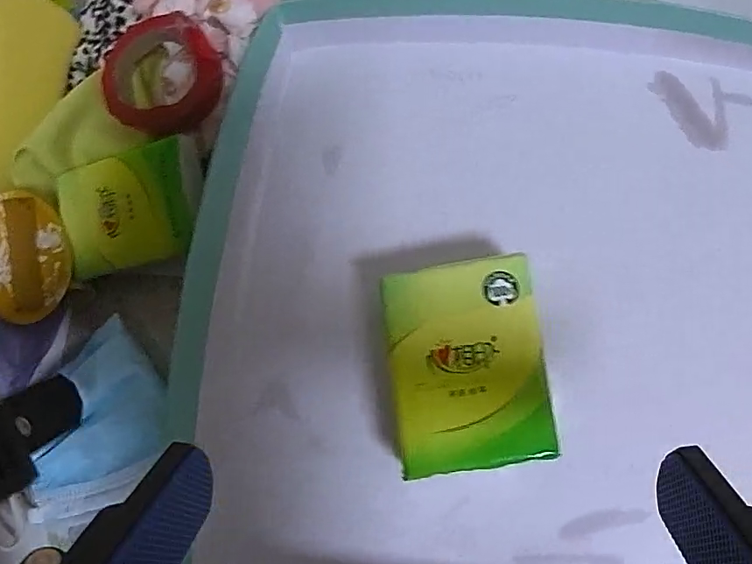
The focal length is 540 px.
Straight-line distance, the white tray located at x=705, y=255 to the green tissue pack located at x=466, y=366: 101 millimeters.
The estimated width of the green tissue pack is 45 millimeters.
From the lens, the green tissue pack is about 154 millimeters away.
